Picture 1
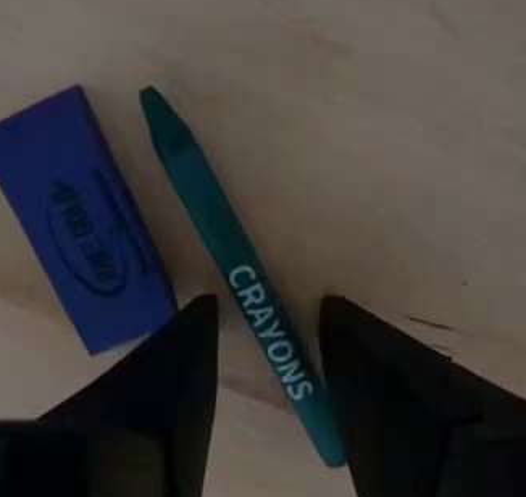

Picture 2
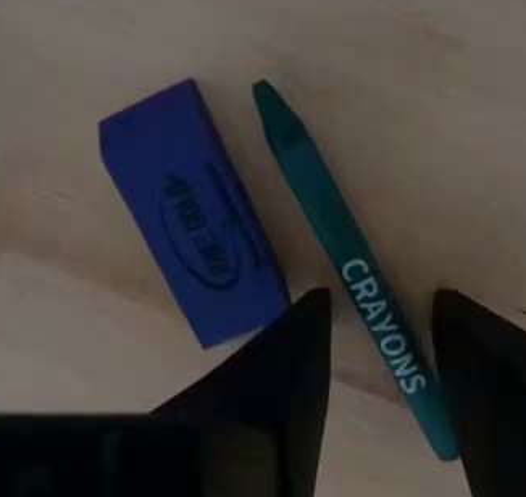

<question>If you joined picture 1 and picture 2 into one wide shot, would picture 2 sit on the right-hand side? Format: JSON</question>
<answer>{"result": "no"}</answer>
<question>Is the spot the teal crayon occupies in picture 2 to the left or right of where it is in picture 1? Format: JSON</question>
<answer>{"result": "right"}</answer>
